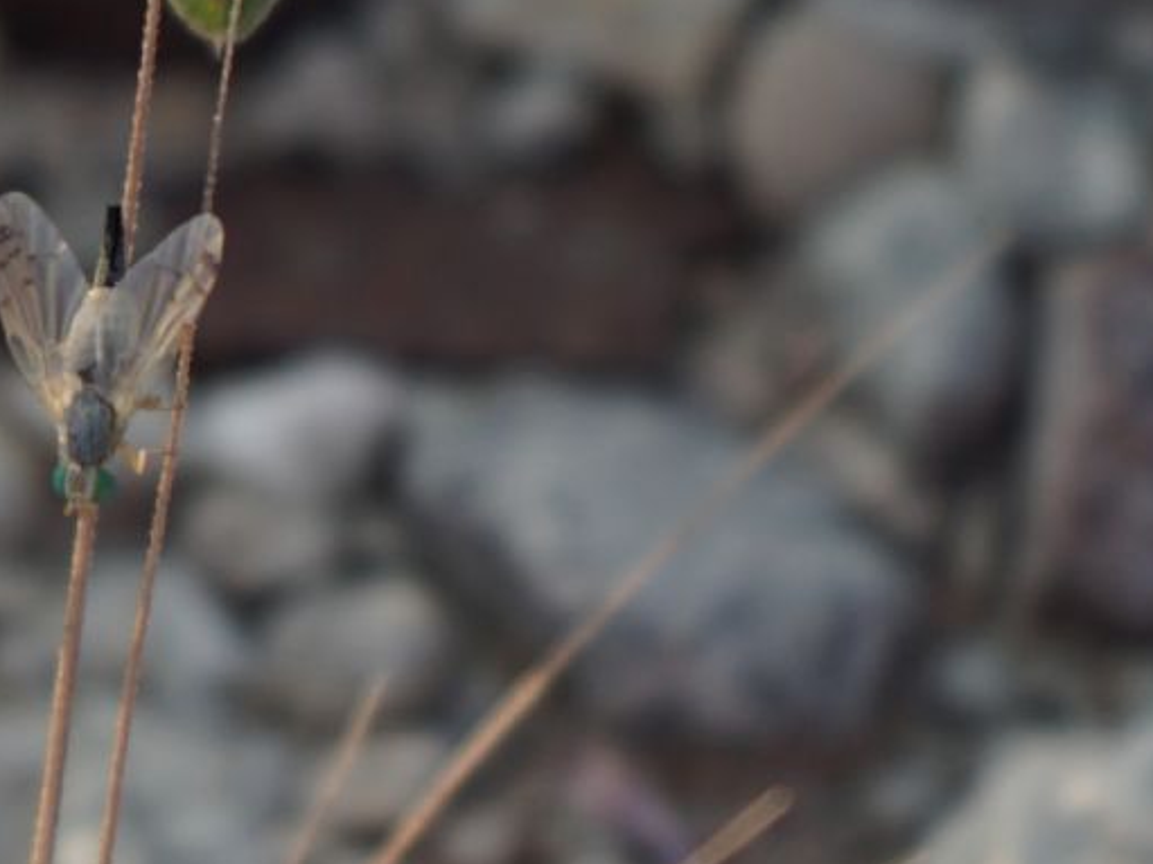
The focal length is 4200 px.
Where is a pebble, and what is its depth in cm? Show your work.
Position in the image: (718, 598)
Opposite edges: (411, 432), (883, 675)
Apparent span = √((883 − 411)² + (675 − 432)²) = 531 px
Physical span ≈ 2.1 cm
Distance = focal length × physical span / apparent span = 4200 × 2.1 / 531 = 16.6 cm
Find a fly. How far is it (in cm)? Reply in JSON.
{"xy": [93, 328], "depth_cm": 11.9}
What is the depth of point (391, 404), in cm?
17.2
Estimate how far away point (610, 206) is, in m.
0.18
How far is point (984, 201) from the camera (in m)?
0.17
